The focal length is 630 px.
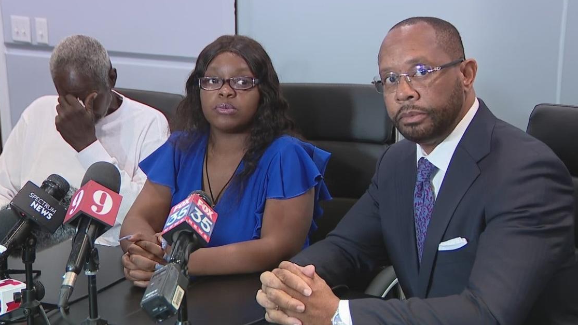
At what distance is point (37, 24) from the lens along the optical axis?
3.47 meters

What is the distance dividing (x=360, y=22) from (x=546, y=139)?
127cm

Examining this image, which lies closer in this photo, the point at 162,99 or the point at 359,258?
the point at 359,258

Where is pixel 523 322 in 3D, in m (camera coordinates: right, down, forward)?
(0.46, 0.31, 1.24)

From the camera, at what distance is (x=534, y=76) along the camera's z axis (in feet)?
8.05

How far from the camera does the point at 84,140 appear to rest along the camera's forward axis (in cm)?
223

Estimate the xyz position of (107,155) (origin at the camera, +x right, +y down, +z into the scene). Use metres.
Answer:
(-0.64, -0.02, 2.22)

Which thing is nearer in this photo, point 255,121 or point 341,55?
point 255,121

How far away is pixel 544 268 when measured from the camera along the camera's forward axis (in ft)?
4.05

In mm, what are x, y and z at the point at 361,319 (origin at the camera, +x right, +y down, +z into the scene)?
(136, 296, 1193)

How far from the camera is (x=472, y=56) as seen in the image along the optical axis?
2.57m

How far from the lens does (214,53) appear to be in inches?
75.6

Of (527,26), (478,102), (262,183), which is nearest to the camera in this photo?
(478,102)

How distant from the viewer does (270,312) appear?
1.24 meters

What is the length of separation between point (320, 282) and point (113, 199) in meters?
0.45

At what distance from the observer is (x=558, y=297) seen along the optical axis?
1.36 metres

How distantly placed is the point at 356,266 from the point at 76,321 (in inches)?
27.2

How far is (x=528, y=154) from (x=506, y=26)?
4.28 ft

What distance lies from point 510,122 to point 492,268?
145 cm

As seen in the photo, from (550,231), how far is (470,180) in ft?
0.62

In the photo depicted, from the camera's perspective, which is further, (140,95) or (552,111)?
(140,95)

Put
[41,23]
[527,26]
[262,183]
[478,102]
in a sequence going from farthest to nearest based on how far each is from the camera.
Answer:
[41,23] > [527,26] > [262,183] > [478,102]

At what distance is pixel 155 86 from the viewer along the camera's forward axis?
321 centimetres
